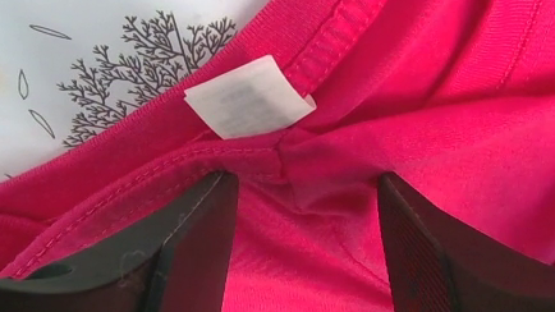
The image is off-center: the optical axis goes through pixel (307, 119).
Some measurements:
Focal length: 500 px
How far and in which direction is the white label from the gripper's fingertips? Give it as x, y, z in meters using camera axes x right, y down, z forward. (-0.013, -0.023, -0.019)
